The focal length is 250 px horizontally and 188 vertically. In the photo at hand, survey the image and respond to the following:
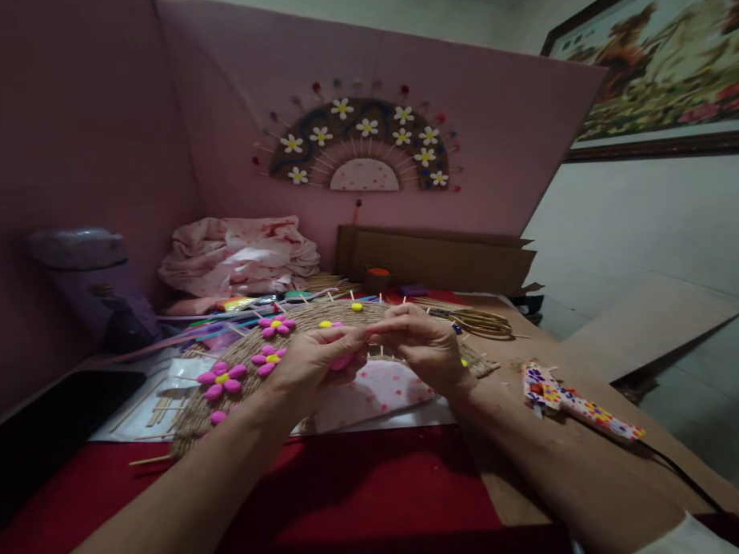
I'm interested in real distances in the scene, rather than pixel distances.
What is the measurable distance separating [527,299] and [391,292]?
62.20 inches

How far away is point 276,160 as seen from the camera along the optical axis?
0.49 m

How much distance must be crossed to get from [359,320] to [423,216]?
1.264 ft

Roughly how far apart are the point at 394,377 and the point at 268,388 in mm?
168

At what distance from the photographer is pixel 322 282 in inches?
23.74

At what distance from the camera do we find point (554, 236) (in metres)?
1.60

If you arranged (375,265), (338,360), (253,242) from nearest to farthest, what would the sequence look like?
(338,360)
(253,242)
(375,265)

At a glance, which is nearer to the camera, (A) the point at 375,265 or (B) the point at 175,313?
(B) the point at 175,313

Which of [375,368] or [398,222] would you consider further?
[398,222]

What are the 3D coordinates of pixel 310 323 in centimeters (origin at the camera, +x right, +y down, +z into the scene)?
(-8.2, 8.7, 34.6)

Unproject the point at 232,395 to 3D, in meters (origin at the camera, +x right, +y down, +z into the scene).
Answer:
(-0.146, 0.168, 0.261)

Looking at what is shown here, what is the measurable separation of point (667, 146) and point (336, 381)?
1.73 meters

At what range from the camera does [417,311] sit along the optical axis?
276mm

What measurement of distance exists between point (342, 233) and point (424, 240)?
204 mm

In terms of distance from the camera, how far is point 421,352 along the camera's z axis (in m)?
0.24

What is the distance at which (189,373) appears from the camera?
0.31 meters

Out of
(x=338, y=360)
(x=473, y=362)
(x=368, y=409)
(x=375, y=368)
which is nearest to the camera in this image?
(x=338, y=360)

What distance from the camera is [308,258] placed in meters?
0.57

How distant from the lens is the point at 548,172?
22.50 inches

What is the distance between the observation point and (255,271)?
50.3 cm

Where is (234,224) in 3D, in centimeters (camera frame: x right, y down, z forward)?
(-26.5, -13.8, 48.9)

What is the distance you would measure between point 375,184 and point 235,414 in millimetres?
544

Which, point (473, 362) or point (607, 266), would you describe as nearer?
point (473, 362)
